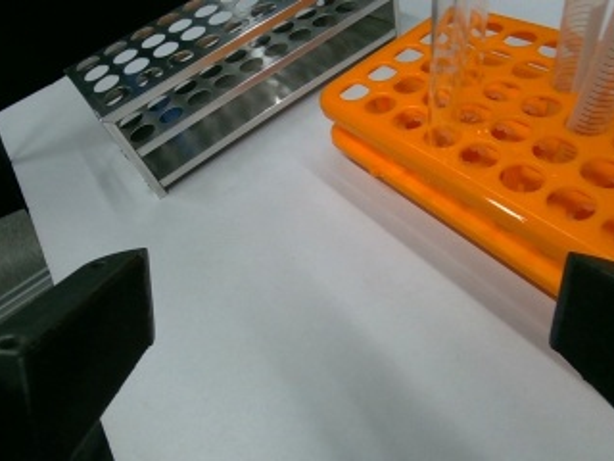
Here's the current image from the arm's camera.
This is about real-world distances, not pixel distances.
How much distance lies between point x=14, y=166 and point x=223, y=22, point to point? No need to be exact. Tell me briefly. About 249 millimetres.
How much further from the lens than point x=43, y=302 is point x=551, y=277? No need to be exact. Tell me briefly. Around 107 millimetres deeper.
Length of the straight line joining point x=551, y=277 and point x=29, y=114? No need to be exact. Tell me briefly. It comes to 502 millimetres.
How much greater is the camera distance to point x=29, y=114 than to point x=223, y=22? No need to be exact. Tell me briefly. Approximately 148 millimetres.
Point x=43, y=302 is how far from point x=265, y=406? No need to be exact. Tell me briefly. Close to 146 millimetres.
